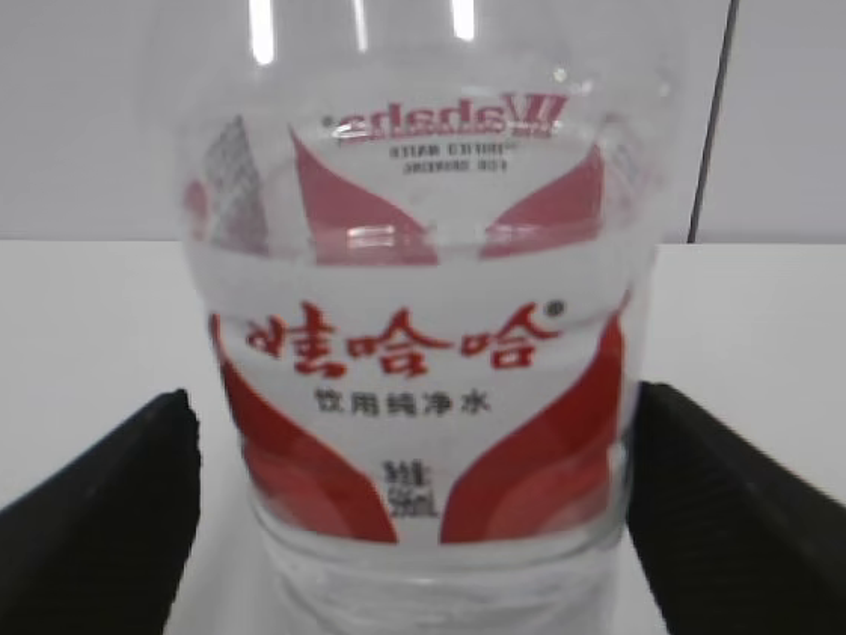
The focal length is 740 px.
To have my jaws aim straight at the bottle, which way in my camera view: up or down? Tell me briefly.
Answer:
To face the bottle head-on, the arm should shift in its camera frame up.
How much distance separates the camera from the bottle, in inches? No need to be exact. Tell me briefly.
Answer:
The depth of the bottle is 3 in.
